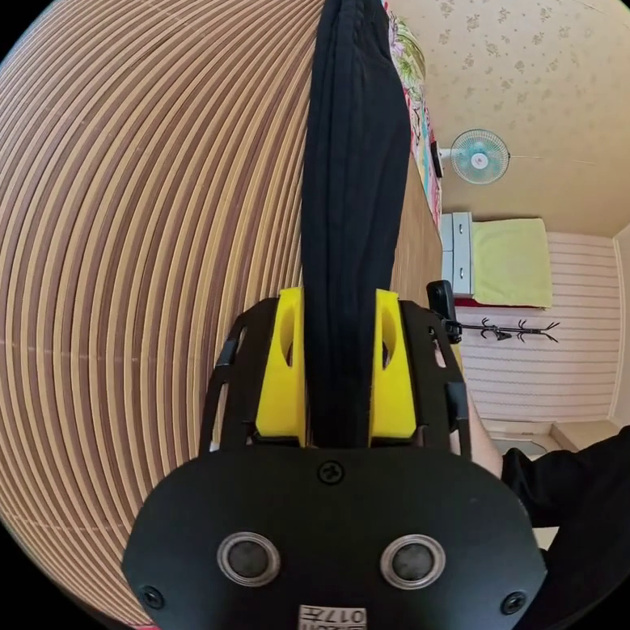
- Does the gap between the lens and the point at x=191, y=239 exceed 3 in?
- Yes.
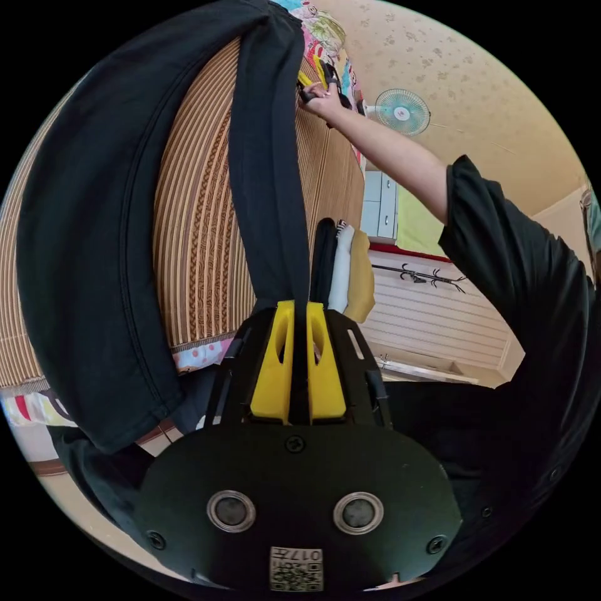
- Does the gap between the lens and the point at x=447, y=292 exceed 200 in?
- No.
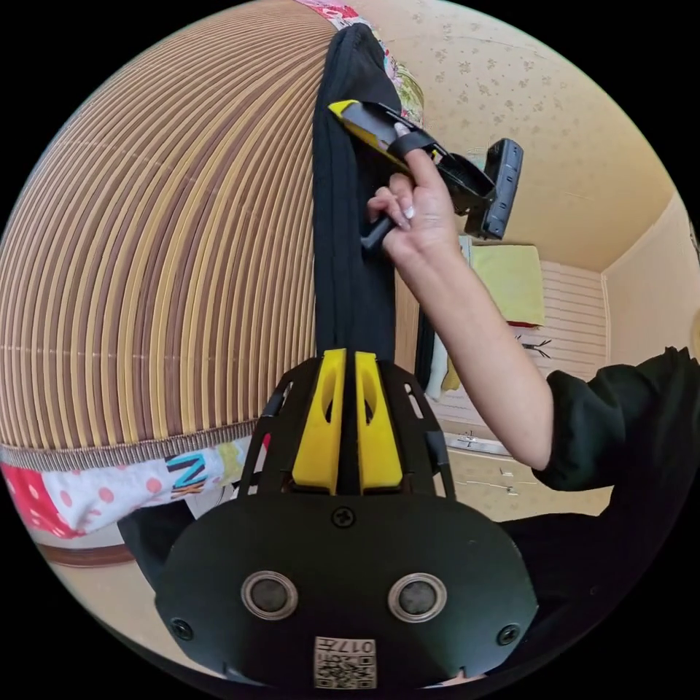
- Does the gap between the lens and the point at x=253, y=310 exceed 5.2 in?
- Yes.
